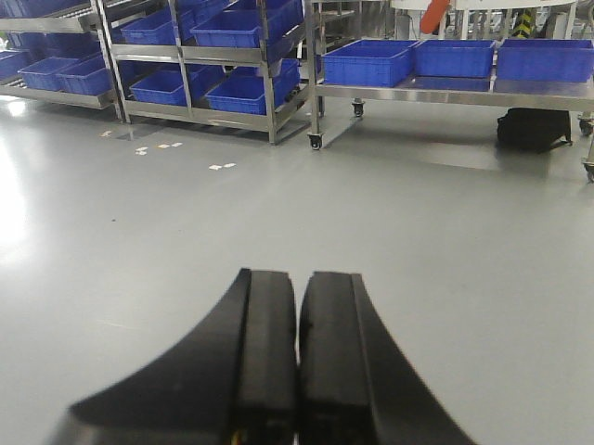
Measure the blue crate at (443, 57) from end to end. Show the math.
Physical span ≈ 40.3 cm
Edge pixels: (415, 57), (492, 59)
Span in pixels = √((492 − 415)² + (59 − 57)²) = 77 px
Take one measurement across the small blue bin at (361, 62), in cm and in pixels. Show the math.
Physical span ≈ 51.0 cm
Edge pixels: (324, 61), (412, 64)
Span in pixels = √((412 − 324)² + (64 − 61)²) = 88 px
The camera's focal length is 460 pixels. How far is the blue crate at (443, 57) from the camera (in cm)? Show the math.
Depth = focal length × physical span ÷ span in pixels = 460 × 40.3 ÷ 77 = 240.8 cm
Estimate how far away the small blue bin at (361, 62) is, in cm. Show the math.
Depth = focal length × physical span ÷ span in pixels = 460 × 51.0 ÷ 88 = 266.6 cm
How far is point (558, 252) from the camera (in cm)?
165.0
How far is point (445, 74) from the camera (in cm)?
257.8
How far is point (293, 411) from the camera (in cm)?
8.5
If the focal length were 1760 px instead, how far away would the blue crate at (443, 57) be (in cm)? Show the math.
Depth = focal length × physical span ÷ span in pixels = 1760 × 40.3 ÷ 77 = 921.1 cm
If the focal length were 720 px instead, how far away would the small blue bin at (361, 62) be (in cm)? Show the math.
Depth = focal length × physical span ÷ span in pixels = 720 × 51.0 ÷ 88 = 417.3 cm
